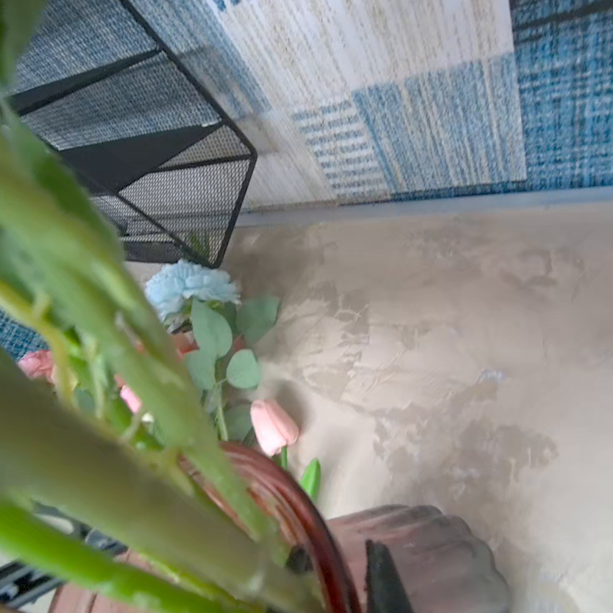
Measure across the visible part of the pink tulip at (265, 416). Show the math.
True size ≈ 4.5 cm
Endpoints: (256, 400), (284, 446)
Size in pixels = √((284 − 256)² + (446 − 400)²) = 54 px
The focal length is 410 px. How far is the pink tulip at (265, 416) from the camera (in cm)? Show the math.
Depth = focal length × true size ÷ size in pixels = 410 × 4.5 ÷ 54 = 34.2 cm
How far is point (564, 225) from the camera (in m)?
0.33
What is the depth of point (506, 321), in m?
0.32
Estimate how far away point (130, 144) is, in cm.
43.3
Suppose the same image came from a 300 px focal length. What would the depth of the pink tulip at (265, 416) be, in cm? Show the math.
Depth = focal length × true size ÷ size in pixels = 300 × 4.5 ÷ 54 = 25.0 cm
